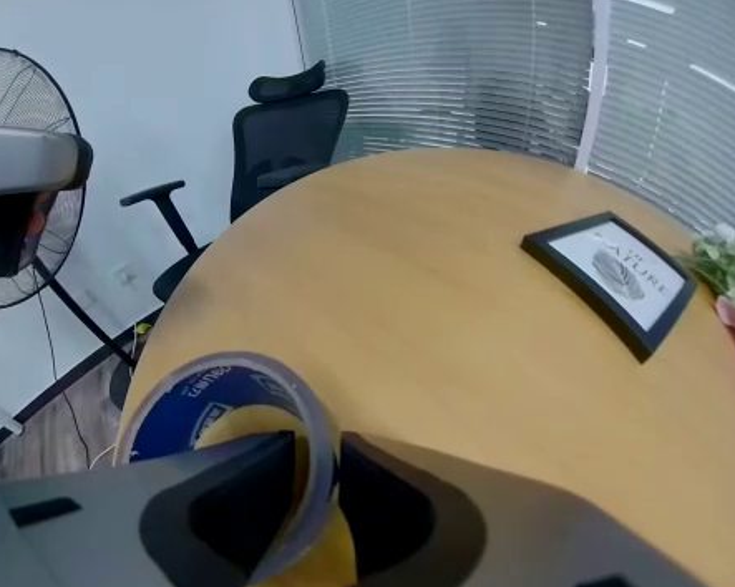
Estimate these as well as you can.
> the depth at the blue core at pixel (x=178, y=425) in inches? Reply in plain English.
I'd say 3.8 inches.
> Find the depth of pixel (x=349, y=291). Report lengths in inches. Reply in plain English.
7.7 inches.
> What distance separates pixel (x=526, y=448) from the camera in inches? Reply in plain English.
Roughly 4.3 inches from the viewpoint.
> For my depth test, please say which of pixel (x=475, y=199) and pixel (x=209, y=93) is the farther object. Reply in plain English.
Pixel (x=209, y=93), by depth.
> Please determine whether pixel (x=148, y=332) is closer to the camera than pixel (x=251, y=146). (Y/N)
N
